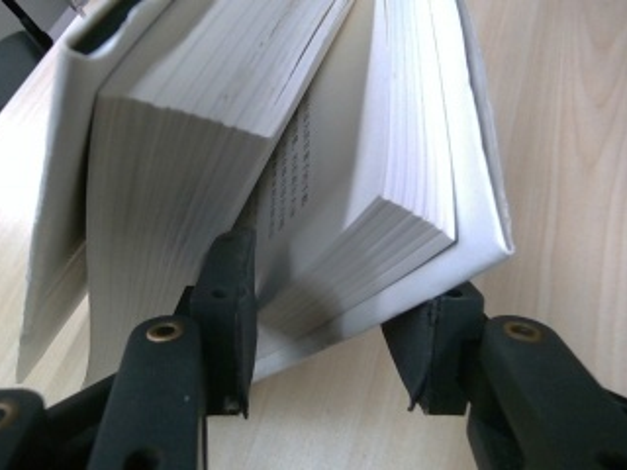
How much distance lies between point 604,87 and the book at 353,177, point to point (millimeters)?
Around 231 millimeters, point to point.
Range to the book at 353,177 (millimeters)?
That's 79 millimeters.
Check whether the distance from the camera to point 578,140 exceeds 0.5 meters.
No
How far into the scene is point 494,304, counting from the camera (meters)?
About 0.202 meters.
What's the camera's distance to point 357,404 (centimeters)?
I'd say 19.6 centimeters.
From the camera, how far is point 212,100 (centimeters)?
The camera is 8.3 centimeters from point 212,100.
